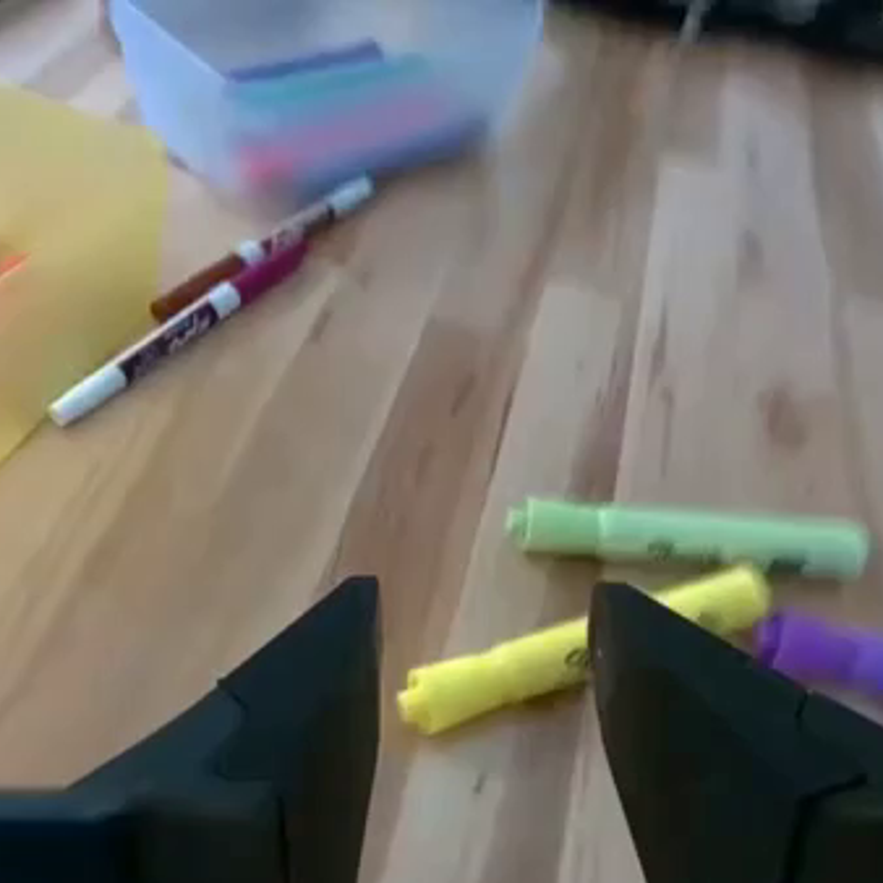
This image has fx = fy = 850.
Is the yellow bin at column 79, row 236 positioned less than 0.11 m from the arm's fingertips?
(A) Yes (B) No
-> B
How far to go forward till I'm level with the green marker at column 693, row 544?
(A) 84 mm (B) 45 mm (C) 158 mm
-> C
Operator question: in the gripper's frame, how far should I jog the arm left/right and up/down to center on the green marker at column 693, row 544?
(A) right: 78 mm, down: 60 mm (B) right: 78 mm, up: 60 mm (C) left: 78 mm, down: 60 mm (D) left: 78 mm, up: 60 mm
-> A
